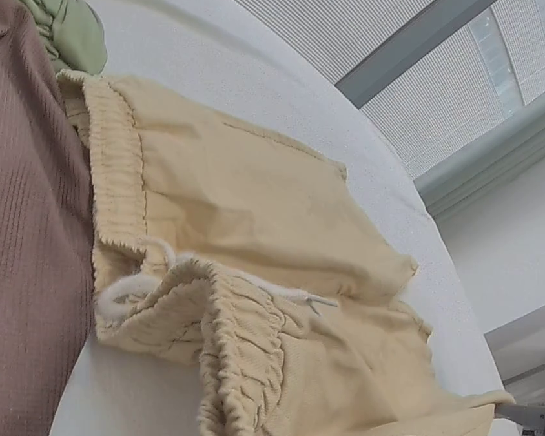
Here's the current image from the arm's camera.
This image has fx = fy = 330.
the spot at (x=69, y=394) camera distance (m): 0.115
the spot at (x=494, y=64) distance to camera (m): 1.458
Euclidean distance the spot at (x=365, y=51) to the spot at (x=494, y=64) (m): 0.657
the spot at (x=452, y=350)-the spot at (x=365, y=51) closer to camera: spot at (x=452, y=350)
the spot at (x=194, y=392) or the spot at (x=433, y=298) in front: spot at (x=194, y=392)
distance from camera to the spot at (x=107, y=126) (m): 0.169
distance the spot at (x=194, y=392) to the spot at (x=107, y=126) (m): 0.154
